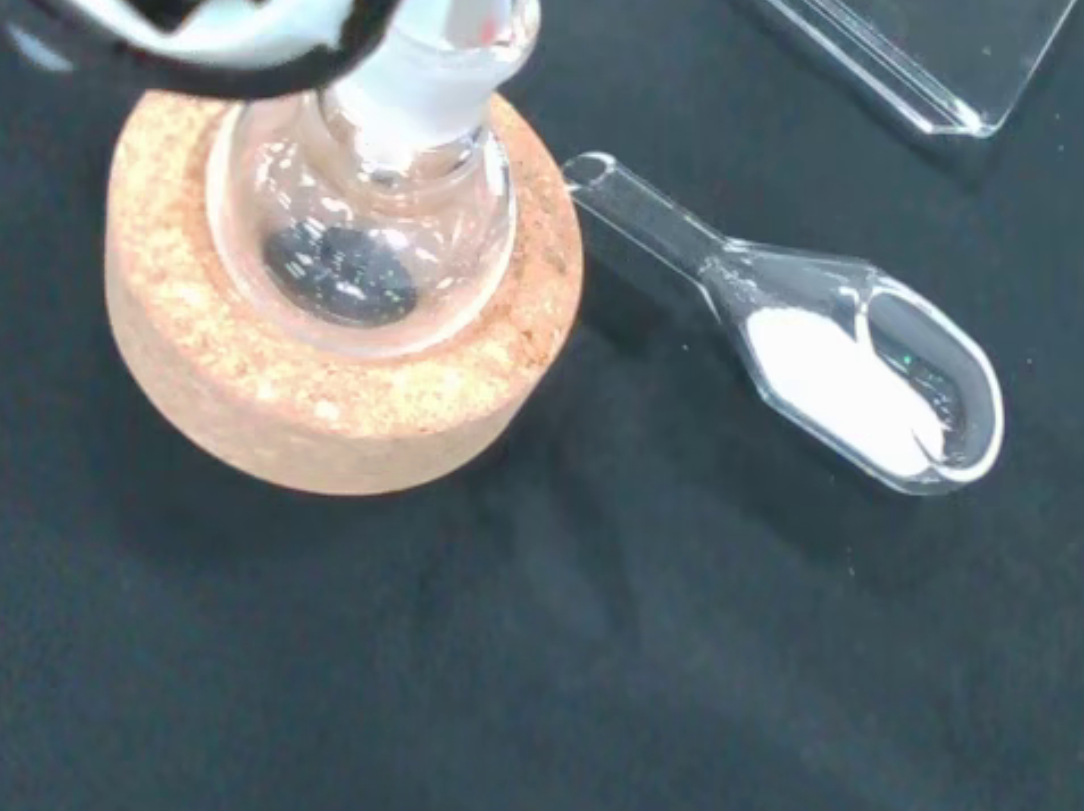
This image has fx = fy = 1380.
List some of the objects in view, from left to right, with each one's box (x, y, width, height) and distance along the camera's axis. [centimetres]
- round cork stand: [105, 93, 477, 402], 21.9 cm
- clear glass spoon: [564, 152, 440, 343], 28.5 cm
- white powder: [745, 309, 200, 168], 28.6 cm

